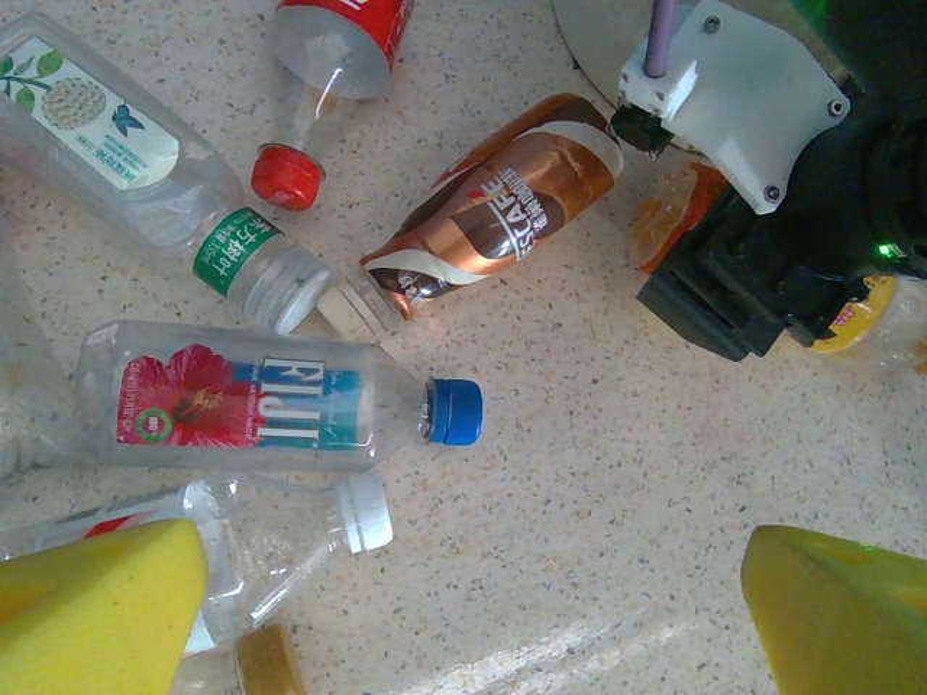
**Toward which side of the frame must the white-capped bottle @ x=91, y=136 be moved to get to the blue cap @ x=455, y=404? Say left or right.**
right

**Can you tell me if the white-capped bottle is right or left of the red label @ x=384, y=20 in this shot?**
left

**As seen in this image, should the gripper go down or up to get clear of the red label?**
down

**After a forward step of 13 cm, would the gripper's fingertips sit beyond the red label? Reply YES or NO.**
NO

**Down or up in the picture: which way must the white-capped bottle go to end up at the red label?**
up

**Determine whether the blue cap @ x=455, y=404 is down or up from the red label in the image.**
down

